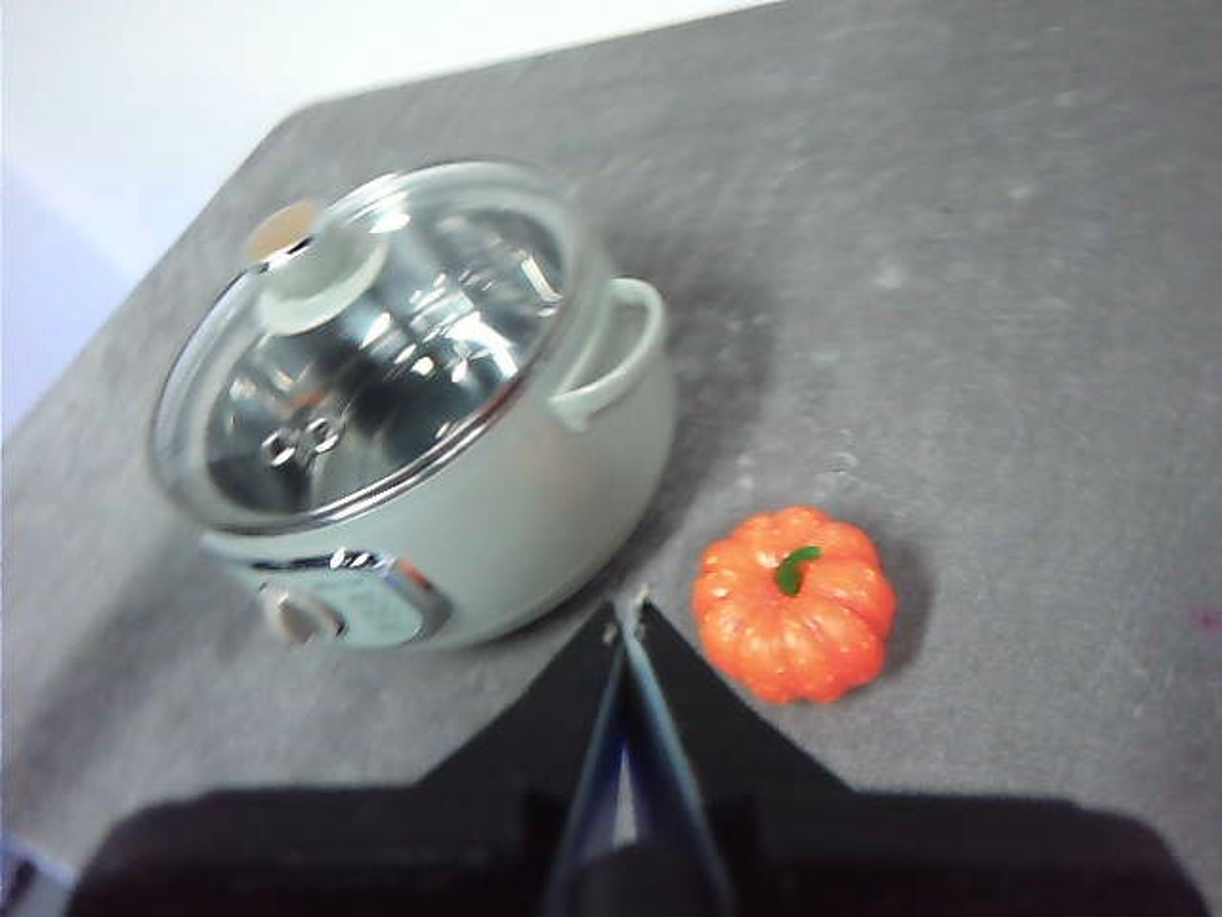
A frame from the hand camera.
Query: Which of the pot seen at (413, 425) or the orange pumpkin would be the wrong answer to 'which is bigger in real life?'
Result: the orange pumpkin
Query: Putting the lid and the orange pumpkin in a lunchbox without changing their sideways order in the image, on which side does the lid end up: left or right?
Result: left
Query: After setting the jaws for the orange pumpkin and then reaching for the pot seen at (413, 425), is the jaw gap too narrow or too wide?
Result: too narrow
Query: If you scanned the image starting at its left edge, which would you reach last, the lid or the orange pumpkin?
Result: the orange pumpkin
